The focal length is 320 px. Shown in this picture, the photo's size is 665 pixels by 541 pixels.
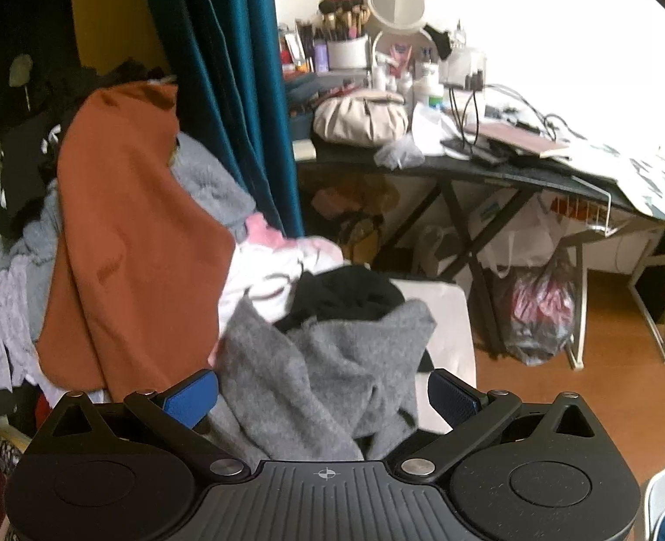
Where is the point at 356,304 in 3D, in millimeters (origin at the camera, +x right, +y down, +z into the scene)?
(34, 48, 469)

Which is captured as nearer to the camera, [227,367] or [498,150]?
[227,367]

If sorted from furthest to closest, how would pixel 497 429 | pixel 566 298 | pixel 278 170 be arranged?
pixel 566 298
pixel 278 170
pixel 497 429

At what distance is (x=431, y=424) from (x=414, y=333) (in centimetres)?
15.0

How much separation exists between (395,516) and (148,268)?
0.374 m

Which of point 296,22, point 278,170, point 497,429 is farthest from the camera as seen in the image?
point 296,22

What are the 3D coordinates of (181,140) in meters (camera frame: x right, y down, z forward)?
(-0.239, -0.214, 0.465)

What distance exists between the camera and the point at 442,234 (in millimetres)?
1050

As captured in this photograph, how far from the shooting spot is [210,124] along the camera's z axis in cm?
49.2

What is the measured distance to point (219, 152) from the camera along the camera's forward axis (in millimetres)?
535

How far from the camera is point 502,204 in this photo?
98.5 centimetres

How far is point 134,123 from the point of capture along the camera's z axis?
36.7 cm

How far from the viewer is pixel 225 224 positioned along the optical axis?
1.558 ft

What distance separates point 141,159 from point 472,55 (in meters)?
0.957

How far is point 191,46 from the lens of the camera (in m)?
0.381

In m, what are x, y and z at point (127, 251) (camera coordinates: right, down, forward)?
(-0.238, -0.027, 0.332)

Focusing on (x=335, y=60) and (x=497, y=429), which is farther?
(x=335, y=60)

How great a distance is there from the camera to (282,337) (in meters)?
0.371

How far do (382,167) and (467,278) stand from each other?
669 mm

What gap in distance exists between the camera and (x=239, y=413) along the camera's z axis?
1.031 feet

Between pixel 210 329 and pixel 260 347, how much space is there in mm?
65

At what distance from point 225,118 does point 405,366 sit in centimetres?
47.3

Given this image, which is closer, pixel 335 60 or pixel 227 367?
pixel 227 367
